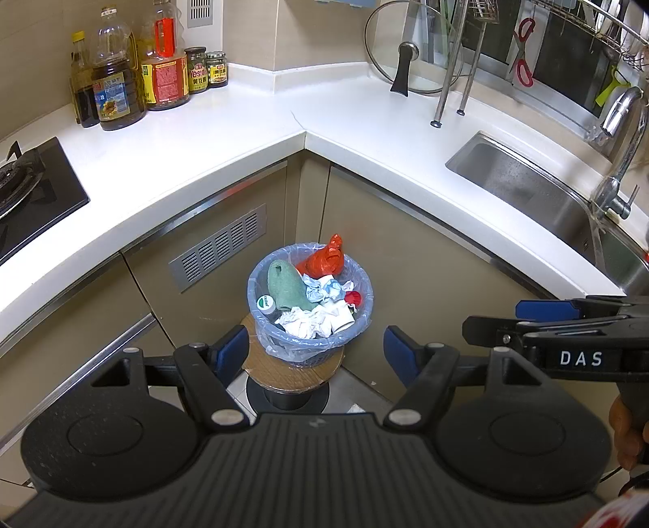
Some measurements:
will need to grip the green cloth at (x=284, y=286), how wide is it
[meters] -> The green cloth at (x=284, y=286): about 0.068 meters.
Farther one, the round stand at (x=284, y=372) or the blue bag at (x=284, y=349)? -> That would be the round stand.
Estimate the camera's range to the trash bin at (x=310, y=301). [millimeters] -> 574 millimeters or so.
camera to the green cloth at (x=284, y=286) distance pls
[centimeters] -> It's roughly 56.3 centimeters from the lens.
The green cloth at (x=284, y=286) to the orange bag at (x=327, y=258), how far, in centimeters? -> About 10.2 centimeters.
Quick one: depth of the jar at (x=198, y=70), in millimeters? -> Its depth is about 627 millimeters.
